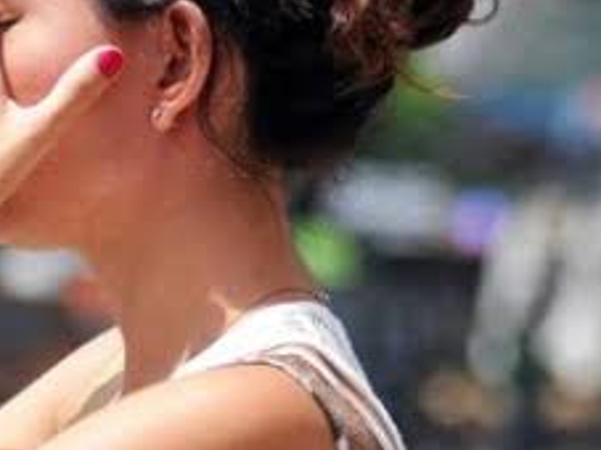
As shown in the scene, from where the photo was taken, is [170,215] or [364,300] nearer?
[170,215]

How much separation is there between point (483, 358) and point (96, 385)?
4295 centimetres

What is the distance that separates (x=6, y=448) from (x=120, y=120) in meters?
0.49

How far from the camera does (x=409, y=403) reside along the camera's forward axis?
36375 mm

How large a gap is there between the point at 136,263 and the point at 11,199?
146 millimetres

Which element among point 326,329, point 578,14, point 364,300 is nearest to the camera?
point 326,329

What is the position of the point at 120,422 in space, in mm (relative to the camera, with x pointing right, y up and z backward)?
(-111, -121, -3839)

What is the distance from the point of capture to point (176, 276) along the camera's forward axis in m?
4.19

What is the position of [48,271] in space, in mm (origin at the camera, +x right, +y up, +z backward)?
(-1649, -304, -40911)

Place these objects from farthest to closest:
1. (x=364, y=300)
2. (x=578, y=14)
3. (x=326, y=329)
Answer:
(x=578, y=14) → (x=364, y=300) → (x=326, y=329)

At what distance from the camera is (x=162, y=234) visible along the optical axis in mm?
4175

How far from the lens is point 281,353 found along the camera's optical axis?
3980 millimetres

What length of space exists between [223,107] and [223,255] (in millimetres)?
106

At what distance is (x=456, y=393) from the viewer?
42388 mm

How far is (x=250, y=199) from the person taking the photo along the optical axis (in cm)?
422

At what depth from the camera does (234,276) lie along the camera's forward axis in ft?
13.7

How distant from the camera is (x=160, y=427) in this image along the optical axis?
12.5 feet

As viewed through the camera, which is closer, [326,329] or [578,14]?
[326,329]

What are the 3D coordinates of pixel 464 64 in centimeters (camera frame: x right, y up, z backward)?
(178, 174, -6775)

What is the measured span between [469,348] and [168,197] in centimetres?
4114

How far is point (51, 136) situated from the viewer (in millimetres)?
3925

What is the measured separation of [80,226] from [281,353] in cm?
22

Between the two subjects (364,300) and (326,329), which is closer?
(326,329)
